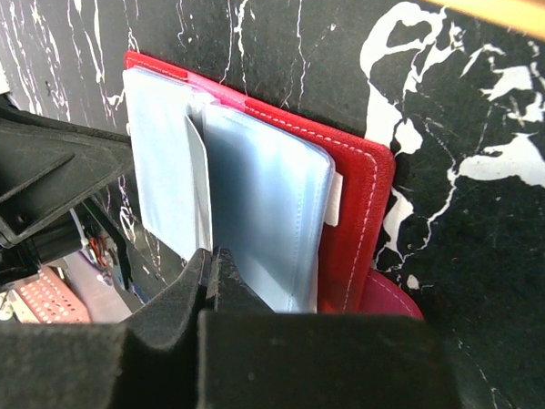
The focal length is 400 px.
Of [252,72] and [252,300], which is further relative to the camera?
[252,72]

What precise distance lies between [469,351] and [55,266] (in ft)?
2.77

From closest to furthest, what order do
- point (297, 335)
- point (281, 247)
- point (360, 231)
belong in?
1. point (297, 335)
2. point (360, 231)
3. point (281, 247)

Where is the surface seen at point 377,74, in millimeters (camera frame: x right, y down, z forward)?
(26, -33, 104)

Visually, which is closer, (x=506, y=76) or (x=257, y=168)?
(x=506, y=76)

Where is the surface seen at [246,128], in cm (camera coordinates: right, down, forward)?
(-0.9, -2.6, 13.7)

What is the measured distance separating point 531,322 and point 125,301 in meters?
0.41

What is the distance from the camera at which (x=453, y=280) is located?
0.11m

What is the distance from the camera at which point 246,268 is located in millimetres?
163

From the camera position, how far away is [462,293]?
0.11 m

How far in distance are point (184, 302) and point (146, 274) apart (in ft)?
0.88

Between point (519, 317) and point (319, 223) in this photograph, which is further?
point (319, 223)

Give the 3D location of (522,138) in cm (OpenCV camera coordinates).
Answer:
(5.1, -1.4, 8.6)

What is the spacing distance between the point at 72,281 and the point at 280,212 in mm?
746

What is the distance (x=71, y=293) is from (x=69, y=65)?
59.5cm

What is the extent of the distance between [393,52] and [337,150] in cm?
3.0

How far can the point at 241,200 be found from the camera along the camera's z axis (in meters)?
0.15

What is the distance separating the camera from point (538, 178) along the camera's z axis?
87 mm

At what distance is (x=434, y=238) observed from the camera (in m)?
0.11

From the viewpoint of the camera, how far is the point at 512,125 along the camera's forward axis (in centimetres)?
8.6

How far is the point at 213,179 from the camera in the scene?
161mm

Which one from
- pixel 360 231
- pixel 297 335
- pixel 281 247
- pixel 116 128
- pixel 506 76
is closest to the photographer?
pixel 297 335

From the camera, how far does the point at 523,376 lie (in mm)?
105
